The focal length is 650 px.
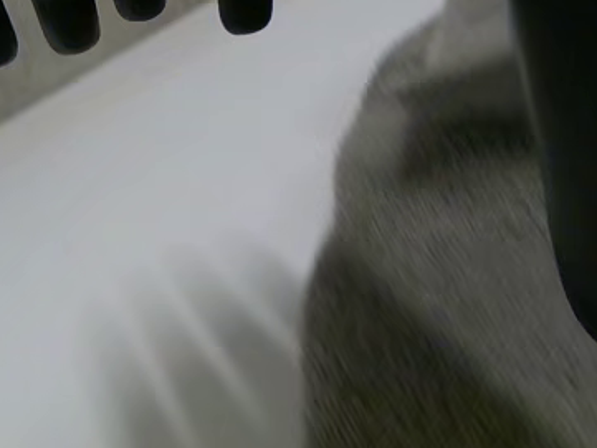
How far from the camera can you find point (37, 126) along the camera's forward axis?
0.61m

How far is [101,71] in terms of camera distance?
2.208ft

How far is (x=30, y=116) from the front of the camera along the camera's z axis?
2.123 ft

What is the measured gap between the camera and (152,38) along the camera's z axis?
0.70 metres

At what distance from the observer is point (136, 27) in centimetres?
70.8

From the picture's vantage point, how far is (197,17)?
697 mm

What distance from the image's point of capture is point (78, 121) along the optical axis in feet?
1.87

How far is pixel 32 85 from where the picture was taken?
681mm
